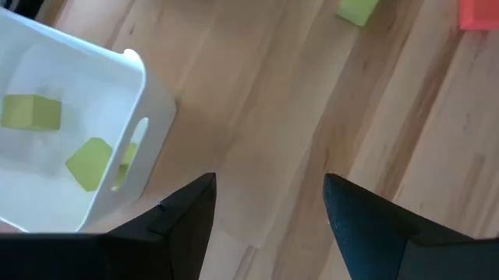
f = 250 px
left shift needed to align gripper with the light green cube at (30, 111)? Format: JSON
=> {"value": true}
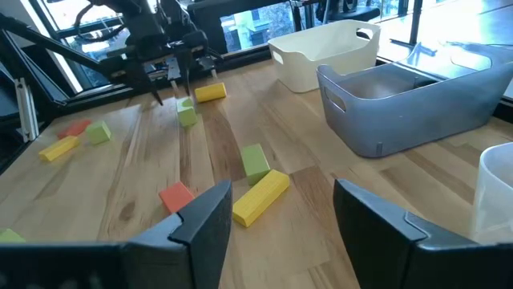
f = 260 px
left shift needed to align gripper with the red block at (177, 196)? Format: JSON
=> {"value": true}
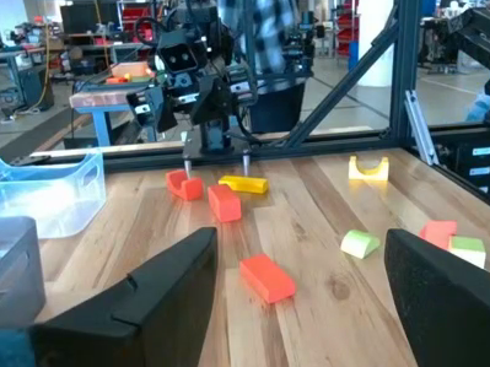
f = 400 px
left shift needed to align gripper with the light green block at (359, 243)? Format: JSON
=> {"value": false}
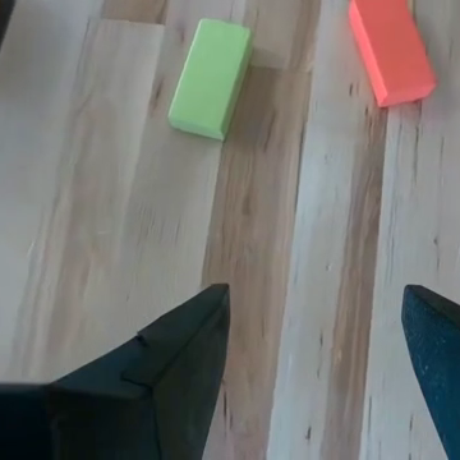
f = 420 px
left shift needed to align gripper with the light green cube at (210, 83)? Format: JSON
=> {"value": true}
